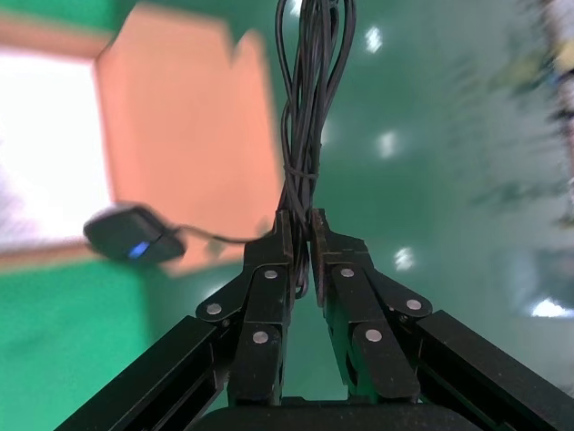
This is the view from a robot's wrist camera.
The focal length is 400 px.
Query: Compute the depth of the spot at pixel [119, 194] in camera coordinates. Reply in plain English.
Result: As far as I can tell, the spot at pixel [119, 194] is 18.7 inches from the camera.
Query: quick check: the spot at pixel [163, 47] or the spot at pixel [84, 336] closer to cam? Reply in plain English.
Result: Of the spot at pixel [163, 47] and the spot at pixel [84, 336], the camera is closer to the spot at pixel [84, 336].
Query: Would you say the spot at pixel [260, 200] is behind the spot at pixel [113, 280], depth-wise, from the camera's view?
Result: Yep.
Query: distance camera the spot at pixel [62, 102]
Reply in plain English.
Result: The distance from the camera to the spot at pixel [62, 102] is 17.8 inches.
Query: What's the distance from my viewpoint to the spot at pixel [76, 13]? Reply in plain English.
Result: The spot at pixel [76, 13] appears at a camera distance of 18.9 inches.
Query: What is the true 3D distance from the spot at pixel [113, 280] to the spot at pixel [76, 13]? Reply in plain English.
Result: Taking depth into account, the spot at pixel [113, 280] and the spot at pixel [76, 13] are 13.0 inches apart.
Query: In three-dimensional space, how far apart are the spot at pixel [84, 336] and the spot at pixel [62, 102]? Reply in plain English.
Result: The distance separating the spot at pixel [84, 336] and the spot at pixel [62, 102] is roughly 10.6 inches.
Query: The spot at pixel [119, 194] from the spot at pixel [260, 200], distance? Reply in plain English.
Result: The estimated distance from the spot at pixel [260, 200] to the spot at pixel [119, 194] is 7.5 inches.
